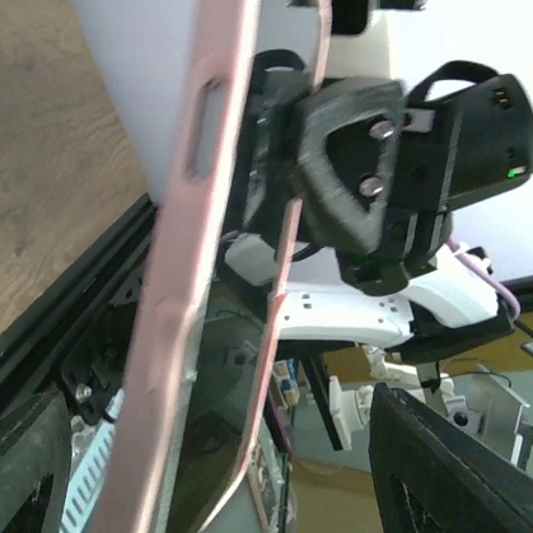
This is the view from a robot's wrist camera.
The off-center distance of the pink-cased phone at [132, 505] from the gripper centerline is 17 millimetres to the left.
